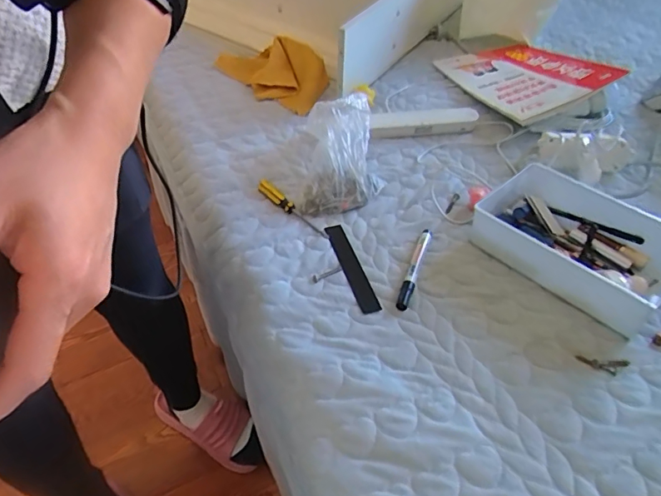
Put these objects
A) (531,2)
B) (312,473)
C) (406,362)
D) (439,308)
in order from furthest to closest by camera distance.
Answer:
(531,2), (439,308), (406,362), (312,473)

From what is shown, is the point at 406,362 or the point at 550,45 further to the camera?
the point at 550,45

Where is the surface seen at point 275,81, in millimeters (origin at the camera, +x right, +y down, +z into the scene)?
(-105, -316, 905)

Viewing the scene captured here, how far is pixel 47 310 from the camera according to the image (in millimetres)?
191

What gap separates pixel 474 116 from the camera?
792 millimetres

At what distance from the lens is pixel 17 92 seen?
38.2 centimetres

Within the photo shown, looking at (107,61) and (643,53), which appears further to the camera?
(643,53)

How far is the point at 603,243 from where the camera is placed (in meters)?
0.597

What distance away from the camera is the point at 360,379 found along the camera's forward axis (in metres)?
0.483

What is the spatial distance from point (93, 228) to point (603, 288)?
0.492 metres

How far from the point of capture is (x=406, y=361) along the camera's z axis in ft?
1.655

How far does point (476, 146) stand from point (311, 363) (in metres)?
0.476

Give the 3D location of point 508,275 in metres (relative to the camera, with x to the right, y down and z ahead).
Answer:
(0.218, 0.034, 0.587)

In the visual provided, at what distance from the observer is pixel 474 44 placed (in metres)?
1.004

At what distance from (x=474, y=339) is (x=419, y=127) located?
39.7 centimetres

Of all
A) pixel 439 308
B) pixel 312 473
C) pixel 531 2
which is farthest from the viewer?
pixel 531 2

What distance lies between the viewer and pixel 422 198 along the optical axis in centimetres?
67.5

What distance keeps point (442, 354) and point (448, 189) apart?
0.285 m

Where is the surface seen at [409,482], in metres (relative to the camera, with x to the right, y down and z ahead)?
(0.069, 0.205, 0.419)

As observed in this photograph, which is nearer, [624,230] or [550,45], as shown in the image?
[624,230]

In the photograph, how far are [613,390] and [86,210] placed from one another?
50.3 cm

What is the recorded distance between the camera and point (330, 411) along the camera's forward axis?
46.3cm

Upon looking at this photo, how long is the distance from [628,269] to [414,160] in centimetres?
33.2
